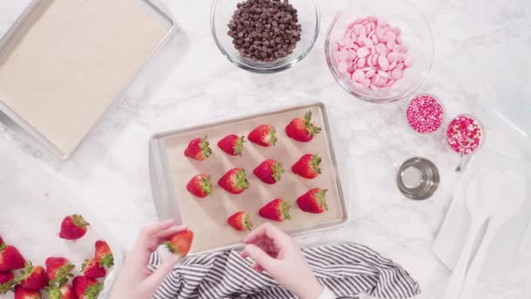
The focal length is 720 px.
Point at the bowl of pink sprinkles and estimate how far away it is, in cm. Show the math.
Pixel: (465, 134)
Edges: (458, 115), (472, 152)
Apparent size = √((472 - 458)² + (152 - 115)²) = 40 px
Physical size ≈ 5.3 cm
Depth = focal length × physical size / apparent size = 720 × 5.3 / 40 = 95.4 cm
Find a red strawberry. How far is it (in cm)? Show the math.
Pixel: (302, 128)
Edges: (286, 133), (320, 128)
Apparent size = √((320 - 286)² + (133 - 128)²) = 34 px
Physical size ≈ 4.4 cm
Depth = focal length × physical size / apparent size = 720 × 4.4 / 34 = 93.2 cm
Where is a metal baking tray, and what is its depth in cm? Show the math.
Pixel: (258, 193)
Edges: (151, 186), (338, 170)
Apparent size = √((338 - 151)² + (186 - 170)²) = 188 px
Physical size ≈ 24.2 cm
Depth = focal length × physical size / apparent size = 720 × 24.2 / 188 = 92.7 cm
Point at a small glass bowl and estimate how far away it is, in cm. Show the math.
Pixel: (442, 121)
Edges: (407, 102), (446, 128)
Apparent size = √((446 - 407)² + (128 - 102)²) = 47 px
Physical size ≈ 6.3 cm
Depth = focal length × physical size / apparent size = 720 × 6.3 / 47 = 96.5 cm
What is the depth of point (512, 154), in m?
0.982
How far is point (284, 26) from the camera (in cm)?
91.3
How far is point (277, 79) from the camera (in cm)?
96.5
